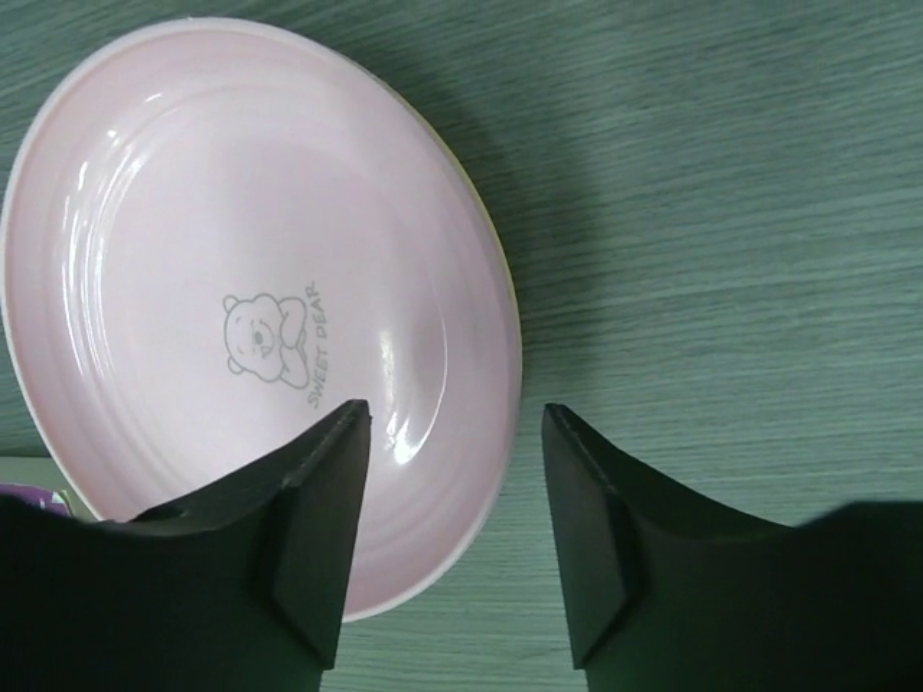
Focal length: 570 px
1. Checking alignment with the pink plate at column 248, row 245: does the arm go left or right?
Left.
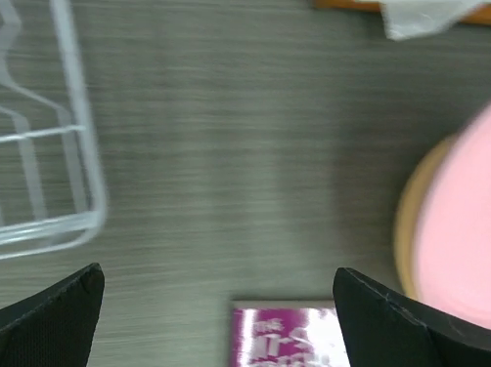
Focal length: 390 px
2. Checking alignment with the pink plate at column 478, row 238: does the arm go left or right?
Right.
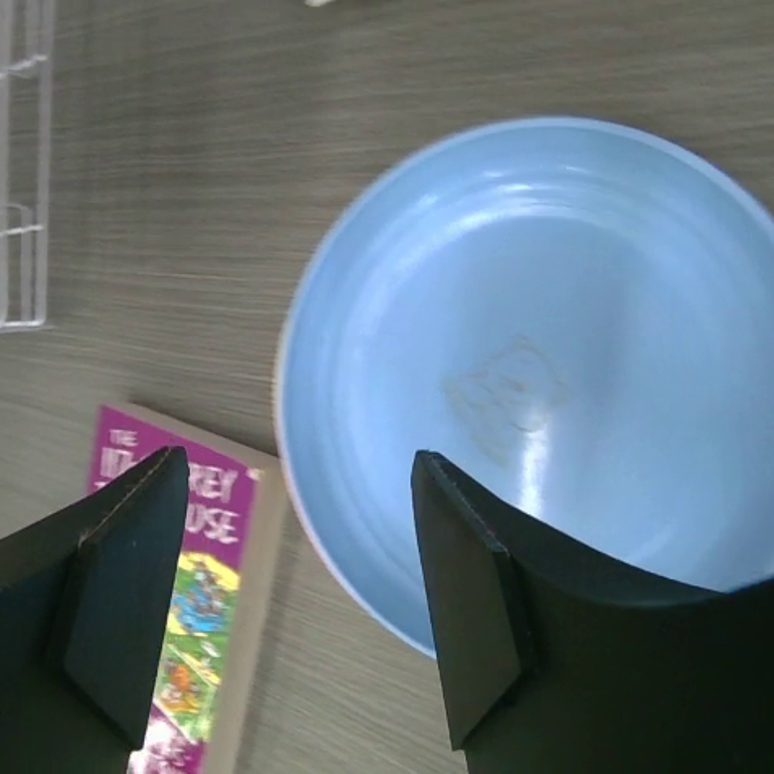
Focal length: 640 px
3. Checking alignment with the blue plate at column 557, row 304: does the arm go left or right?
Right.
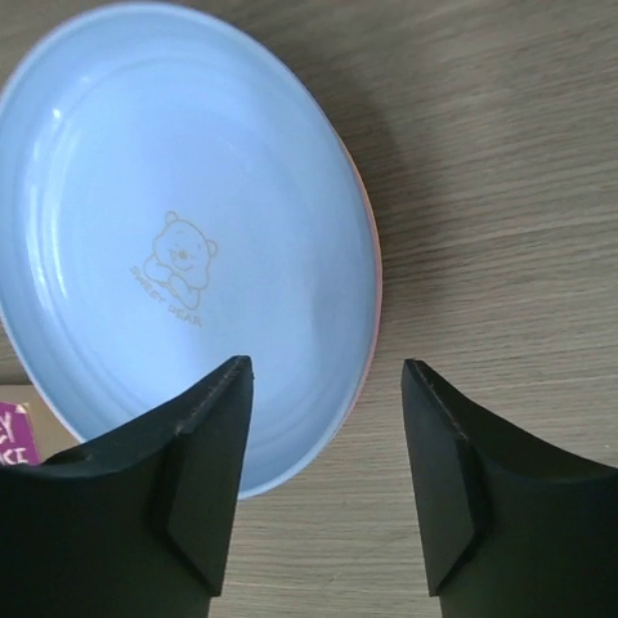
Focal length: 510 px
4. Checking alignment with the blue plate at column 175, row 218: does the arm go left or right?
Left.
